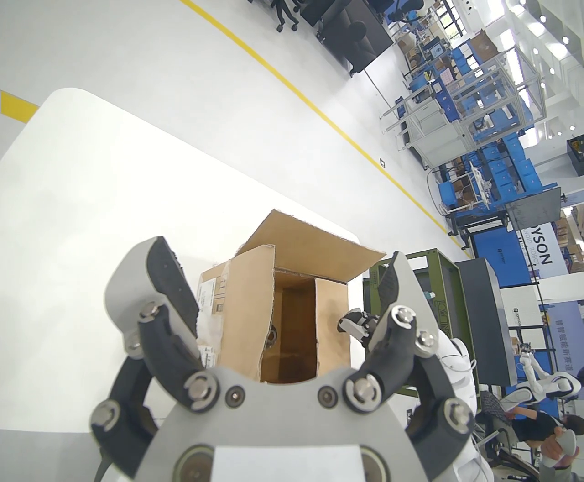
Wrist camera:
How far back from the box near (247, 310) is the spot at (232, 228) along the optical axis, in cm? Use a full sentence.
The spot at (232, 228) sits deeper in the scene than the box near (247, 310), by 27.7cm.
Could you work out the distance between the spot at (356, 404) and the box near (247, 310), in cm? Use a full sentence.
Measured point to point, the spot at (356, 404) and the box near (247, 310) are 24.1cm apart.
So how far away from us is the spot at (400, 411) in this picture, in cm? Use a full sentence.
The distance from the camera to the spot at (400, 411) comes out to 181.8cm.
